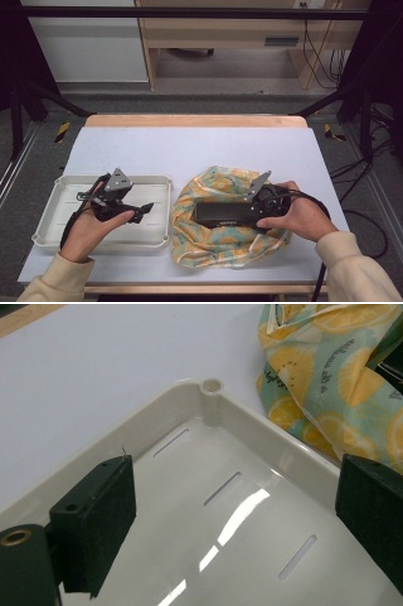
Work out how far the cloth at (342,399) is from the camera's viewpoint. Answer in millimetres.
147
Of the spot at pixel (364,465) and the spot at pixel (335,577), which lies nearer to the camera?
spot at pixel (364,465)
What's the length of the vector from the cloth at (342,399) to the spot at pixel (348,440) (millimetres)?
23
